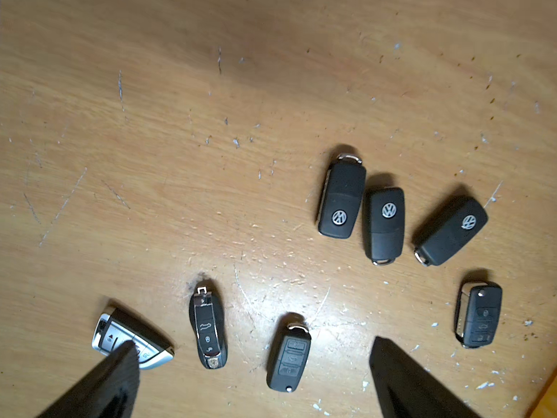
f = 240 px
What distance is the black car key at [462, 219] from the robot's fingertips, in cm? 22.9 centimetres.
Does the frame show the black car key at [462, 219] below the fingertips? No.
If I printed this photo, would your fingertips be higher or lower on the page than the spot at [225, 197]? Lower.
